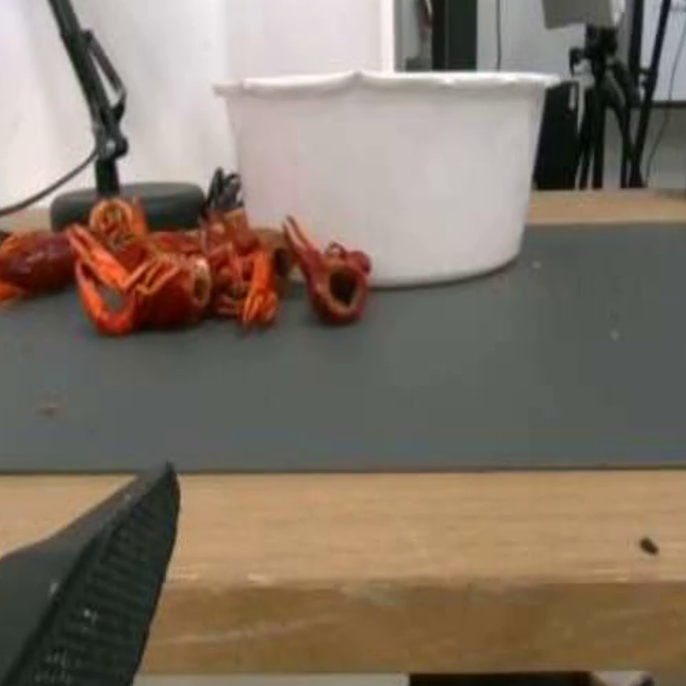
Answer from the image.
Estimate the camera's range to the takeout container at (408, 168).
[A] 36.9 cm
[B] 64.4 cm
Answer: [A]
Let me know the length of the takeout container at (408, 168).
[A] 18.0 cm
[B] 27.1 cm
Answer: [A]
